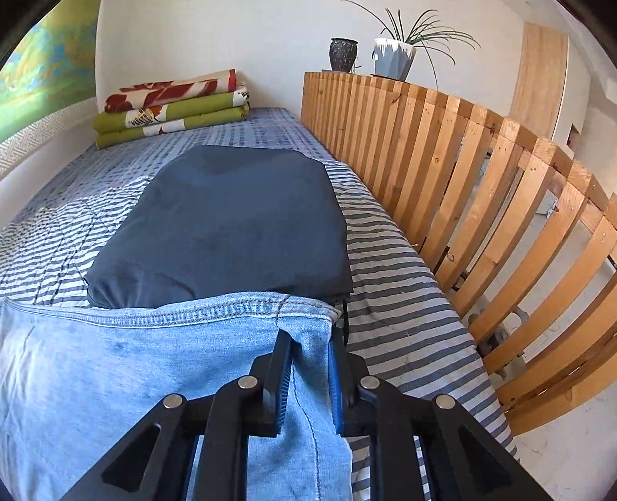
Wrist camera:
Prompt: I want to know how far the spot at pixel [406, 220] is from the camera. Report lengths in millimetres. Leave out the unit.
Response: 440

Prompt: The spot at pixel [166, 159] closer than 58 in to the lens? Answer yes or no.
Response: Yes.

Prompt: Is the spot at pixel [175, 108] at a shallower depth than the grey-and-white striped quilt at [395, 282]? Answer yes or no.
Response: No.

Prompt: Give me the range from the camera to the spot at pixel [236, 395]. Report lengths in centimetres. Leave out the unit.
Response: 6.0

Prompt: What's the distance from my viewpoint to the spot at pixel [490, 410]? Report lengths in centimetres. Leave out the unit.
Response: 17.8

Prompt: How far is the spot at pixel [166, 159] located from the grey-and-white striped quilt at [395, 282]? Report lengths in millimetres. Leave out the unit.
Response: 740

